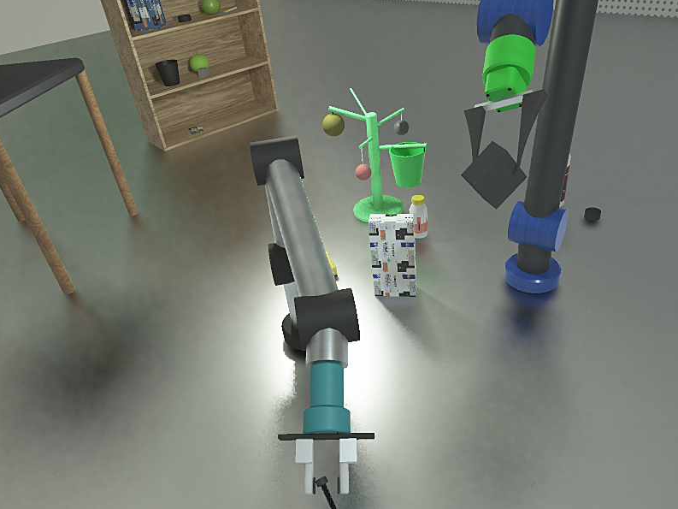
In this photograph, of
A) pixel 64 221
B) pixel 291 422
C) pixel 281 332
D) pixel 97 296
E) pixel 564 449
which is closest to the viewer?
pixel 564 449

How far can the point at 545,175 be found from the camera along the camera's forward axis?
97.9 cm

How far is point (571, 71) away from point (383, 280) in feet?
1.729

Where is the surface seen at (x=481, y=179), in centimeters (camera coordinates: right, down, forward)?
(19.5, -10.2, 70.5)

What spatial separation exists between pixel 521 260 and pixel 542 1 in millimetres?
506

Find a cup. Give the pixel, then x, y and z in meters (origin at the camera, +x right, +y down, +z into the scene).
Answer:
[407, 165], at (0.165, -0.214, 1.247)

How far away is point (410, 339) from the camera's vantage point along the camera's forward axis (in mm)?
1016

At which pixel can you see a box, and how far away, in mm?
(494, 174), 711 mm

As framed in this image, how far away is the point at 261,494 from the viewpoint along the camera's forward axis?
780 millimetres

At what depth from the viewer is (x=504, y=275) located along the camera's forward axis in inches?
44.49

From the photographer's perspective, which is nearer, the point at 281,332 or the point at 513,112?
the point at 281,332

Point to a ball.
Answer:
(333, 125)

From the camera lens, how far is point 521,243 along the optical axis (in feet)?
3.490

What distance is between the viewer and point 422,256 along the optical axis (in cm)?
124.2

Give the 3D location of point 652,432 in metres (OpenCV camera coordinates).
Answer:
(0.481, 0.273, 0.792)

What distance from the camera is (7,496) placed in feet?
2.705

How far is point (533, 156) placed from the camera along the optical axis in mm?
988

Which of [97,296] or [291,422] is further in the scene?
[97,296]

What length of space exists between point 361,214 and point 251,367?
1.883 ft

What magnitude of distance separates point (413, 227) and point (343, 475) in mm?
514
